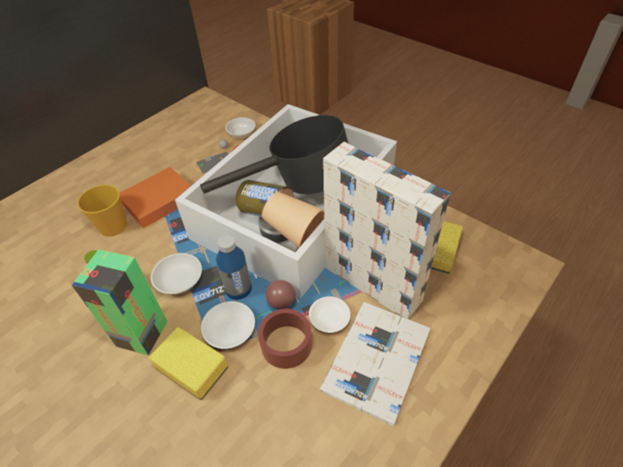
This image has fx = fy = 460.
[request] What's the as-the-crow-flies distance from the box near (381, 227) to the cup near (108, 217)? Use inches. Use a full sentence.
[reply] The segment joining the box near (381, 227) and the cup near (108, 217) has a length of 23.6in.
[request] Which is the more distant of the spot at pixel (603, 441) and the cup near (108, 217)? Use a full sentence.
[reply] Comparing the cup near (108, 217) and the spot at pixel (603, 441), the more distant object is the spot at pixel (603, 441).
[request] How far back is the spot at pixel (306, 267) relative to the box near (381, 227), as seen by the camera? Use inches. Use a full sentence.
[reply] Taking the box near (381, 227) as the reference, the spot at pixel (306, 267) is farther away by 4.7in.
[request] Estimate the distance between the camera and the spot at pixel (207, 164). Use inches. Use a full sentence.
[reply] The image puts the spot at pixel (207, 164) at a depth of 47.0in.
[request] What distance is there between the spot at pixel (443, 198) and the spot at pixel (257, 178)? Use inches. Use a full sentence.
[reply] The 3D distance between the spot at pixel (443, 198) and the spot at pixel (257, 178) comes to 22.9in.
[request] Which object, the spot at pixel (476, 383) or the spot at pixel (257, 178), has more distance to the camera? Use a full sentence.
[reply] Between the spot at pixel (476, 383) and the spot at pixel (257, 178), the more distant from the lens is the spot at pixel (257, 178).
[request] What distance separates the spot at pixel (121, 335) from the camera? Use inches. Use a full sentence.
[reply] In this image, the depth of the spot at pixel (121, 335) is roughly 31.5in.
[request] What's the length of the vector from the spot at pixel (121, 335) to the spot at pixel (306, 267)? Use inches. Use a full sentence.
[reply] The vector from the spot at pixel (121, 335) to the spot at pixel (306, 267) has a length of 13.7in.
